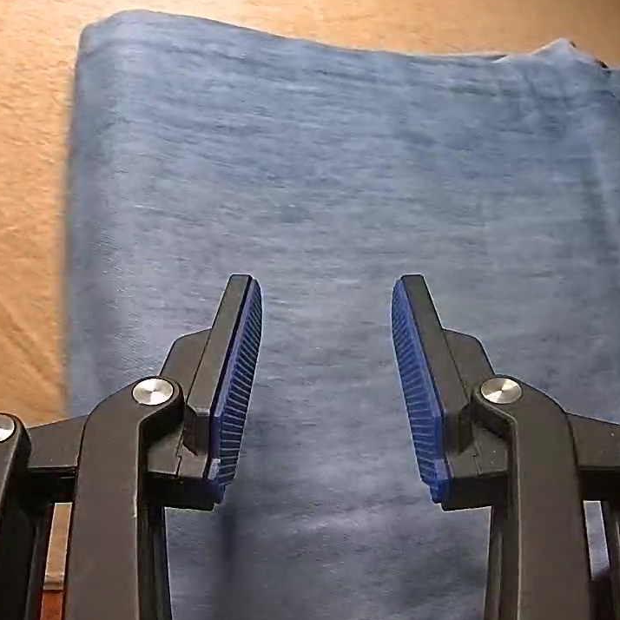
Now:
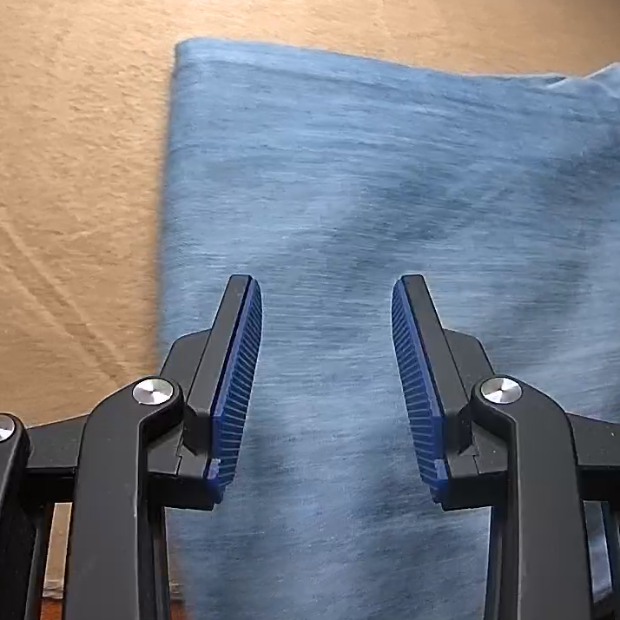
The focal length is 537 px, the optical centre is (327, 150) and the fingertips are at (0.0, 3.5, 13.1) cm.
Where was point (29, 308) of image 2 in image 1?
out of view
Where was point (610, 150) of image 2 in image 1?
[558, 127]
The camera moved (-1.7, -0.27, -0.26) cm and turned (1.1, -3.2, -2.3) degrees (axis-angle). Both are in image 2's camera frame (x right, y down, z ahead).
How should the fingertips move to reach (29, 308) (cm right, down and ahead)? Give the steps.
Same point in image 1: out of view, so can't triangulate
Estimated depth ≈ 14.0 cm
Right of the camera ≈ -9.1 cm
Down from the camera ≈ 4.8 cm
Offset = (right, down, depth) - fingertips = (-9.1, 4.8, 14.0) - (0.0, 3.5, 13.1) = (-9.1, 1.3, 0.9) cm
Is that point where the fingertips would close? no
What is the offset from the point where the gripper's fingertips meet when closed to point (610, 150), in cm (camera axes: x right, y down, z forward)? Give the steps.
Same point in image 1: (558, 127)
Lens distortion: too large to triangulate
Estimated depth ≈ 24.9 cm
Right of the camera ≈ 14.6 cm
Down from the camera ≈ 0.0 cm
Offset = (right, down, depth) - fingertips = (14.6, 0.0, 24.9) - (0.0, 3.5, 13.1) = (14.6, -3.5, 11.8) cm
Is that point where the fingertips would close? no
